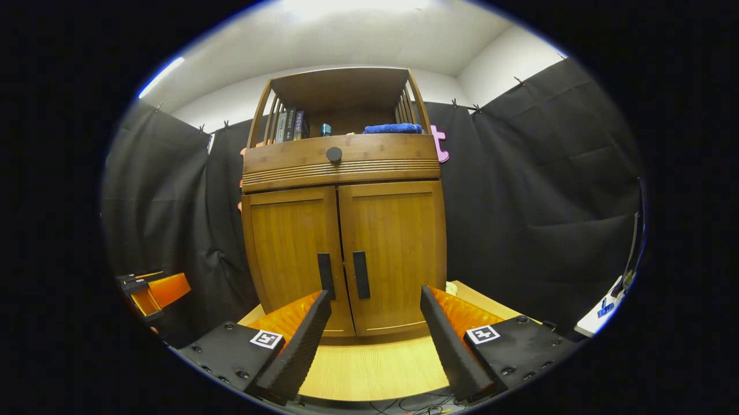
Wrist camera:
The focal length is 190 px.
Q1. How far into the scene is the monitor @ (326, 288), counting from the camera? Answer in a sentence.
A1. I can't spot any monitor.

